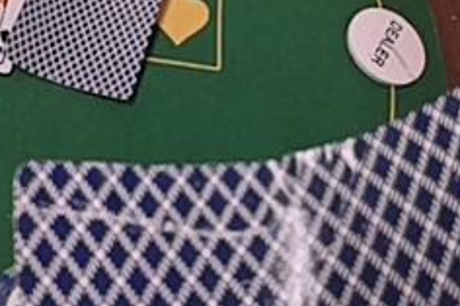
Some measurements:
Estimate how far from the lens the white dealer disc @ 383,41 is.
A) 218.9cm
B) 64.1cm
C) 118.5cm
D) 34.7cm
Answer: D) 34.7cm
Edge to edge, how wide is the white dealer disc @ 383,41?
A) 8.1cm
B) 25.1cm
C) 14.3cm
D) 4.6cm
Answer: D) 4.6cm
